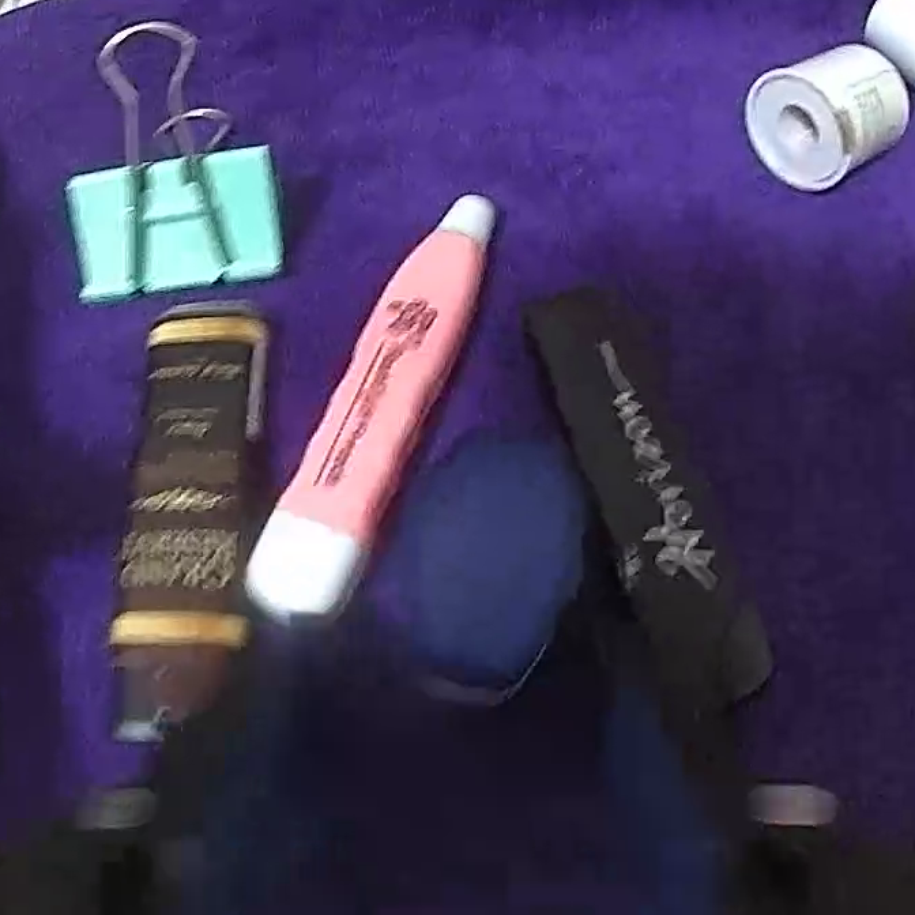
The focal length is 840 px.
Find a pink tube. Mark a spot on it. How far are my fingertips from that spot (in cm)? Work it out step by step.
Where the fingertips would meet: pixel (449, 651), depth ≈ 13.1 cm
Pink tube: pixel (309, 556), depth ≈ 12.7 cm
Ahead = object depth - fingertip depth = 12.7 - 13.1 = -0.4 cm
Right of the fingertips ≈ -2.2 cm
Down from the fingertips ≈ -1.6 cm
Total distance = √(ahead² + right² + down²) = √((-0.4)² + (-2.2)² + (-1.6)²) = 2.7 cm
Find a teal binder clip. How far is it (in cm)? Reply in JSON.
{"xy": [195, 217], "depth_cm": 15.6}
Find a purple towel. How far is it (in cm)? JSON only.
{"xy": [567, 64], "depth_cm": 19.6}
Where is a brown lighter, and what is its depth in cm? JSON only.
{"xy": [180, 622], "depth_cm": 12.3}
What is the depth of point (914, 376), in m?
0.16
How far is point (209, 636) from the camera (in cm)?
12.3
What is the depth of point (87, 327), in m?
0.16
